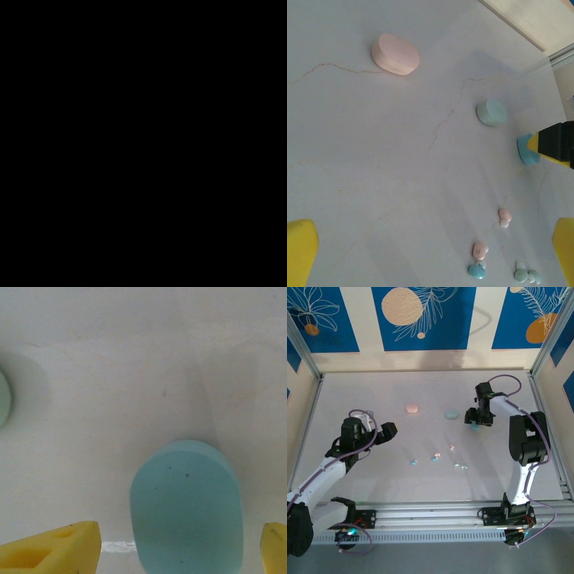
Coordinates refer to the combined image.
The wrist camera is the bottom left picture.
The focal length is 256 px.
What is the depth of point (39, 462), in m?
0.122
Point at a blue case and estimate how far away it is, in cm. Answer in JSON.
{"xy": [186, 515], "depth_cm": 8.6}
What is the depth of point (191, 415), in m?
0.106
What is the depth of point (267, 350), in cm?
9.6
